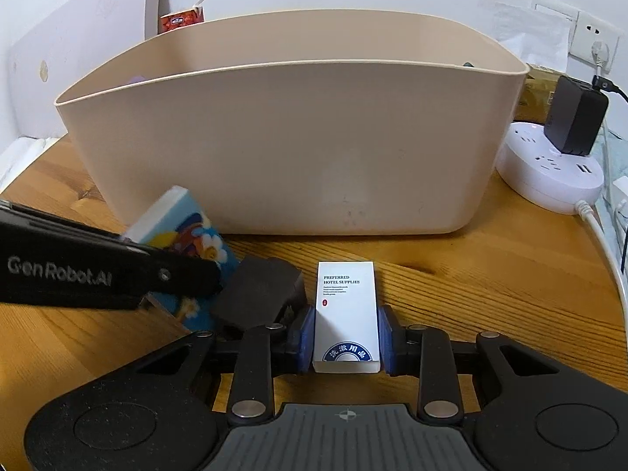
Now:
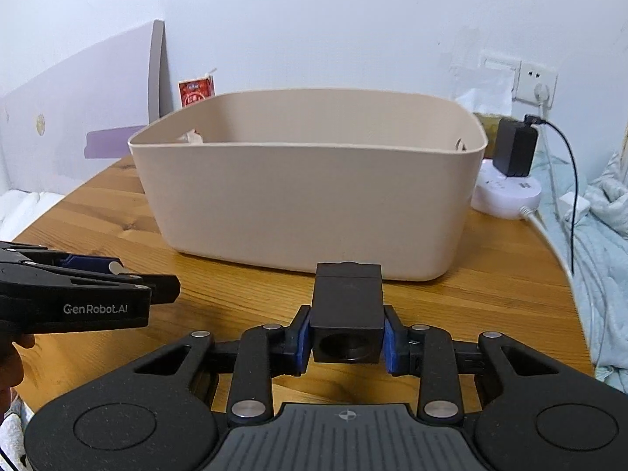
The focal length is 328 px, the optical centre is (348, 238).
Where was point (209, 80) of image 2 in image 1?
[195, 11]
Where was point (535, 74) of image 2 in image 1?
[594, 30]
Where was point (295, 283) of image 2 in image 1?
hidden
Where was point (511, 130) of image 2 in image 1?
[574, 93]
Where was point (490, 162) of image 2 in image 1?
[541, 128]
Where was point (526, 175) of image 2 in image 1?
[586, 153]
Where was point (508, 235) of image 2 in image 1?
[558, 240]
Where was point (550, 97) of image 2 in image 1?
[610, 60]
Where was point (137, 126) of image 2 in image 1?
hidden
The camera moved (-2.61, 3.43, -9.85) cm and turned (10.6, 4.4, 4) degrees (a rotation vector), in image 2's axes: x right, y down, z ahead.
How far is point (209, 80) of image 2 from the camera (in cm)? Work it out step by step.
Same point in image 1: (195, 11)
Lens distortion: too large to triangulate
Depth ≈ 48.0 cm
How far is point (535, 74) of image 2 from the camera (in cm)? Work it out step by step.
Same point in image 1: (594, 30)
Lens distortion: too large to triangulate
Depth ≈ 53.8 cm
